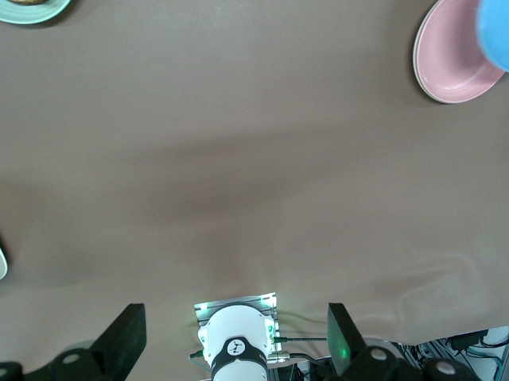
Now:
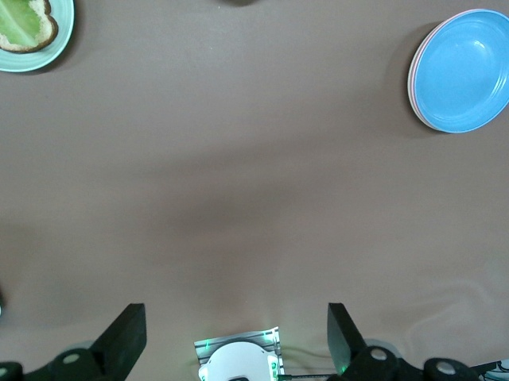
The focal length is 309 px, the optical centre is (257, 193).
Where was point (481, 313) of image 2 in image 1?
[469, 285]
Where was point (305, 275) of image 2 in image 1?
[303, 242]
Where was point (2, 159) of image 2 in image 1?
[6, 115]
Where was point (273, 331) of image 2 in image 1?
[271, 296]
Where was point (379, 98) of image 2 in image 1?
[384, 67]
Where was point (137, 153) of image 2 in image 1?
[142, 114]
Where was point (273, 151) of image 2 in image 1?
[277, 117]
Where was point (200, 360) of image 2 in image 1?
[199, 322]
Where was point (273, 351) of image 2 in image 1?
[270, 315]
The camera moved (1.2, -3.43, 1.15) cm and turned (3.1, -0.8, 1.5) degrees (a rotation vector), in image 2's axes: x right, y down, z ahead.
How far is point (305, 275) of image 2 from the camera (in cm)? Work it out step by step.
In image 1: (303, 242)
Lens distortion: small
Without the rotation = (303, 242) rotated by (-3.1, 0.8, -1.5) degrees = (309, 258)
Shift in y = 258 - 275 = -17 px
Pixels from centre = 258 - 193 = 65 px
Depth = (focal length * move down - pixels from centre * move ahead) / shift = (309 * (-3.43) - 65 * 1.15) / (-17) = (-1059.87 - 74.75) / (-17) = -1134.62 / (-17) = 66.7 cm
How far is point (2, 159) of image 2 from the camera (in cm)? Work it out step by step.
In image 1: (6, 115)
Lens distortion: small
Without the rotation = (6, 115) rotated by (-3.1, 0.8, -1.5) degrees = (14, 140)
Shift in y = 140 - 159 = -19 px
Pixels from centre = 140 - 193 = -53 px
Depth = (focal length * move down - pixels from centre * move ahead) / shift = (309 * (-3.43) - (-53) * 1.15) / (-19) = (-1059.87 - (-60.95)) / (-19) = -998.92 / (-19) = 52.6 cm
